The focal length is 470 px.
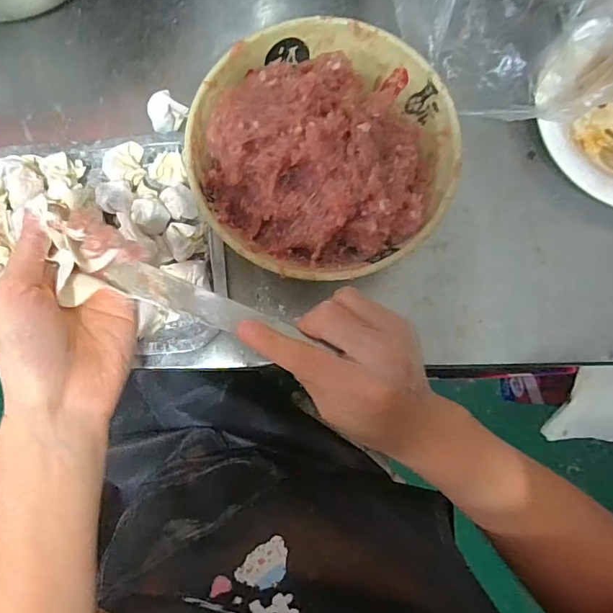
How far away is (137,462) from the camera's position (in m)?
0.521

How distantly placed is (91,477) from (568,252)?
15.63 inches

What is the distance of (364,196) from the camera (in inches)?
12.61

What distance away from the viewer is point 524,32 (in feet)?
1.358

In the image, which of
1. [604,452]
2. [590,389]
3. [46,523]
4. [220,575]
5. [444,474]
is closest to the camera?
[46,523]

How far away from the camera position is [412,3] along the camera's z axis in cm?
39.5

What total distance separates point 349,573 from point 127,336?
8.50 inches

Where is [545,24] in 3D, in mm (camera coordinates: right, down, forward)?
(176, -215, 407)

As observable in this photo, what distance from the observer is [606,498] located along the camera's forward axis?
107.0cm

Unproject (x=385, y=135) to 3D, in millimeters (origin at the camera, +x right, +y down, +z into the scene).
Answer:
(49, -115, 336)

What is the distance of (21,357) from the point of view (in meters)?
0.199

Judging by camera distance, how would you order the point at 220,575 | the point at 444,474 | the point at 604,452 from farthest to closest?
the point at 604,452 → the point at 220,575 → the point at 444,474

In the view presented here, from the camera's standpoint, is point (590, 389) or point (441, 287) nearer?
point (441, 287)

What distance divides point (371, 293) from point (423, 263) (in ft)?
0.167

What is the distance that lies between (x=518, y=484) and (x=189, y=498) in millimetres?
260

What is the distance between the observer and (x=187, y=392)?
524 millimetres

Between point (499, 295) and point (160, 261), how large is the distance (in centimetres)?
27.8

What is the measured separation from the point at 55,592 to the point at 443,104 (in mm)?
396

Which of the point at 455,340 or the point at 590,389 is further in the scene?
the point at 590,389

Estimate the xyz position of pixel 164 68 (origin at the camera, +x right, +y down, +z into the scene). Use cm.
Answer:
(-12.9, -21.1, 40.6)

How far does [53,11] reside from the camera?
394 mm

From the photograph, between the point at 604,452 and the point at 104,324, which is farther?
the point at 604,452

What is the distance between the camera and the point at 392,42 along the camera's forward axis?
0.364 meters
